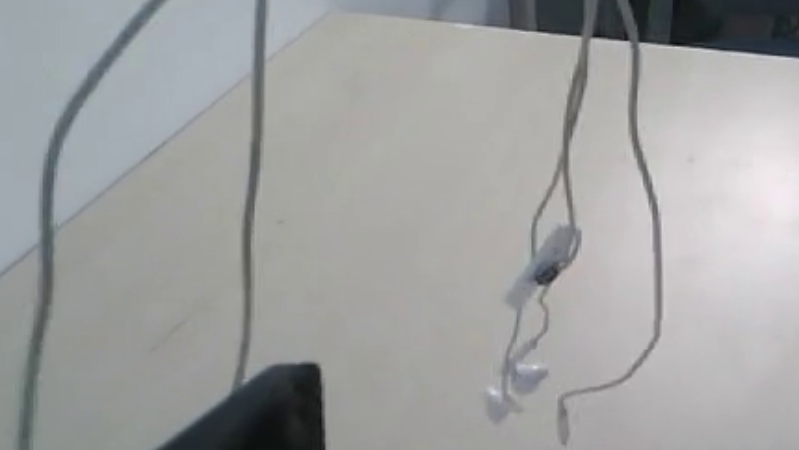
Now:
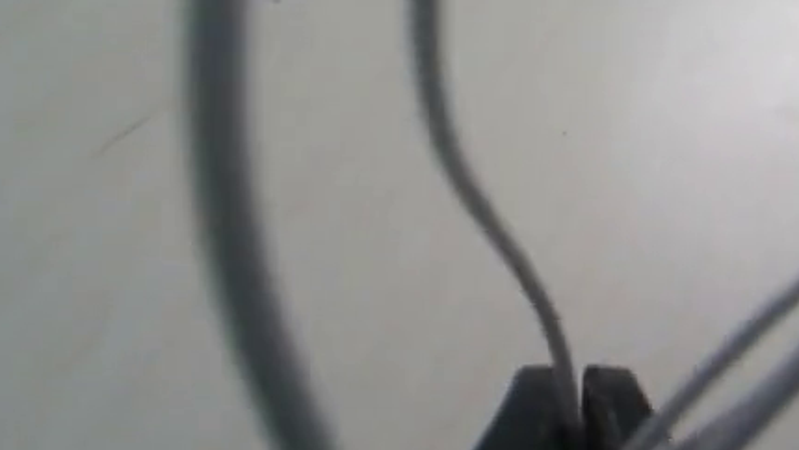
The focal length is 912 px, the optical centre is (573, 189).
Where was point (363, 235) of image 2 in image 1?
[360, 387]
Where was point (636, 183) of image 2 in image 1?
[571, 328]
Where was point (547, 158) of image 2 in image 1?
[501, 316]
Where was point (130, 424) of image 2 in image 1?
out of view
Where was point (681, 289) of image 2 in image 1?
[607, 403]
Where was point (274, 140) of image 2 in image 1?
[287, 324]
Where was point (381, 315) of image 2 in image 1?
[377, 445]
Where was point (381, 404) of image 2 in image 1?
out of view
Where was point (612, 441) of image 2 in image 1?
on the gripper
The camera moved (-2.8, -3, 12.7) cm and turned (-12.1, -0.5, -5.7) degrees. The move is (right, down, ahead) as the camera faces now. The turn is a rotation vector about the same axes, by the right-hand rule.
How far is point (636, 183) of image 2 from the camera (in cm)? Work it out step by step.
Same point in image 1: (571, 328)
Lens distortion: small
With the camera's turn undone = (571, 328) rotated by (12.1, 0.5, 5.7) degrees = (575, 134)
Disparity in x = 575 - 636 = -61 px
Pixels from centre = 575 - 573 = 2 px
Depth = (focal length * move right - pixels from centre * move ahead) / disparity = (912 * (-2.8) - 2 * 12.7) / (-61) = (-2553.6 - 25.4) / (-61) = -2579 / (-61) = 42.3 cm
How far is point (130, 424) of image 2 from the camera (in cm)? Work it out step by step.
Same point in image 1: out of view, so can't triangulate
Depth by eye ~ 33.0 cm
